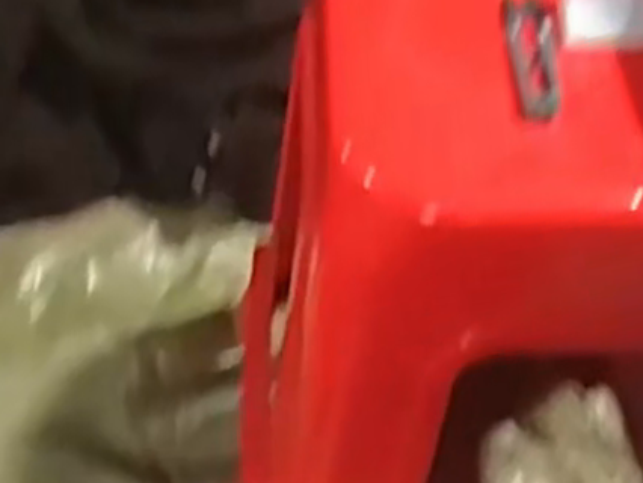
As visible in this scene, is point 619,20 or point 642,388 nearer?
point 619,20

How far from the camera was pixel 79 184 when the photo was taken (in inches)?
44.91

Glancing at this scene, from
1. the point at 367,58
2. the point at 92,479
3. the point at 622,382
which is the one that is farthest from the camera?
the point at 622,382

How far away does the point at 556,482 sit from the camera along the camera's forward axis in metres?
0.964

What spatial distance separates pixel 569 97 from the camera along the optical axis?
1.844 ft

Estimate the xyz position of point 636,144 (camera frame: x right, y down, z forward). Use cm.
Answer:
(14.4, -4.5, 54.2)

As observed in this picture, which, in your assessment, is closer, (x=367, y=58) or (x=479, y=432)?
(x=367, y=58)

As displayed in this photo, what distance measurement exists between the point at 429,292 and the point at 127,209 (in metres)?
0.643

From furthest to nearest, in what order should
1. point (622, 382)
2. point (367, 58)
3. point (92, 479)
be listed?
point (622, 382), point (92, 479), point (367, 58)

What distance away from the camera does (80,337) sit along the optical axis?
3.486ft

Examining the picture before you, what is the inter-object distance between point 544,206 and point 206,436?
1.739ft

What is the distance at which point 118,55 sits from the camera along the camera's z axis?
1.080 metres

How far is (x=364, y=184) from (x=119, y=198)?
650 mm

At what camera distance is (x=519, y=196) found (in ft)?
1.769

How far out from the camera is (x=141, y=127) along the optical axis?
3.609 ft

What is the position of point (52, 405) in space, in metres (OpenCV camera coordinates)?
(-0.236, 0.143, 1.016)

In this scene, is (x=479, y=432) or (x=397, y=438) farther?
(x=479, y=432)

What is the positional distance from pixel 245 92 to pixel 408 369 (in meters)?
0.577

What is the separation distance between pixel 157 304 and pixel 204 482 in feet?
0.663

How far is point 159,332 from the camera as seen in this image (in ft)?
3.514

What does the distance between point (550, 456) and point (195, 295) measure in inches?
14.30

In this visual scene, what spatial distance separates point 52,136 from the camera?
112.0 cm

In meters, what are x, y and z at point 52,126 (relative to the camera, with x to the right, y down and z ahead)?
(-0.259, -0.111, 1.116)
